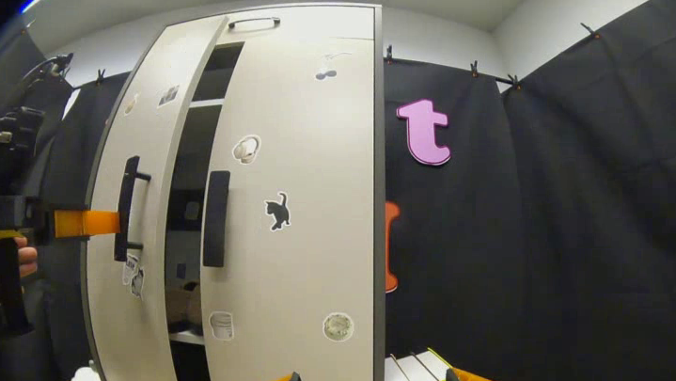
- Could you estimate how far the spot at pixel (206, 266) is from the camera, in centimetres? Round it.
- 35 cm
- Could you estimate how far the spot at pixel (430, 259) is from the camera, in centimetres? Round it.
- 83 cm
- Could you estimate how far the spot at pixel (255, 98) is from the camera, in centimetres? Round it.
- 46 cm
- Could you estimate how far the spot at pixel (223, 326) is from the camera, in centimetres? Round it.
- 36 cm
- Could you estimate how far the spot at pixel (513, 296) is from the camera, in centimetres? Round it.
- 76 cm
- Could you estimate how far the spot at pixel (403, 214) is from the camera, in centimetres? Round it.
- 89 cm
